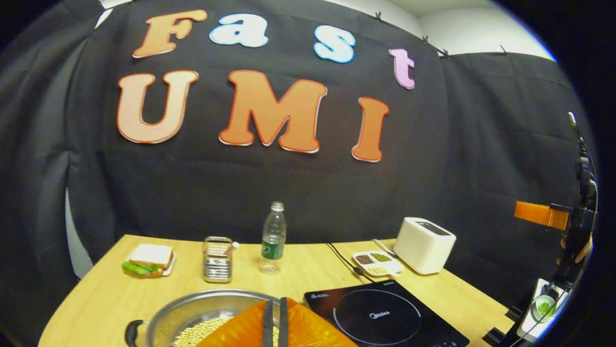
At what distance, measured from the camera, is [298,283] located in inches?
20.35

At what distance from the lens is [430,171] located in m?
0.932

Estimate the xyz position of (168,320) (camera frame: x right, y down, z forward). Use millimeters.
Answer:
(-224, 278, 225)

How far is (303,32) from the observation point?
0.715 meters

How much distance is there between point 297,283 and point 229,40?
3.136 feet

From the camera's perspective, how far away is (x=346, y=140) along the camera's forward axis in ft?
2.796

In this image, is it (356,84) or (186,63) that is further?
(356,84)

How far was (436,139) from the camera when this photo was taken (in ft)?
2.977

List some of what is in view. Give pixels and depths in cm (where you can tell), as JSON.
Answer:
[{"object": "power cord", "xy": [344, 260]}, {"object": "black loop handle", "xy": [132, 334], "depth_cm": 15.0}, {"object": "black induction cooktop", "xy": [382, 320], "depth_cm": 32.6}, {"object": "metal wire holder", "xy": [218, 259]}, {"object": "plate", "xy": [169, 269], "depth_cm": 43.1}, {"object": "water bottle", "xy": [273, 237]}]

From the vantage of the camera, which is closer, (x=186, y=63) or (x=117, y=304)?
(x=117, y=304)

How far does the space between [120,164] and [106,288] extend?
1.784ft

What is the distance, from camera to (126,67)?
0.515 m

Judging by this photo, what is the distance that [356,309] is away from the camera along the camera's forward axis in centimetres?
36.2

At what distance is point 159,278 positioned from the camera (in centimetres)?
39.2

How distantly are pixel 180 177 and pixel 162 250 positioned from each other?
33.1 cm

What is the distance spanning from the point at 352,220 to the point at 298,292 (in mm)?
525

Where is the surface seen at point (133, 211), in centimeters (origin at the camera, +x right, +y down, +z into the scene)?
(-68.6, 15.6, 64.5)

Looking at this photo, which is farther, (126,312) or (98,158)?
(98,158)
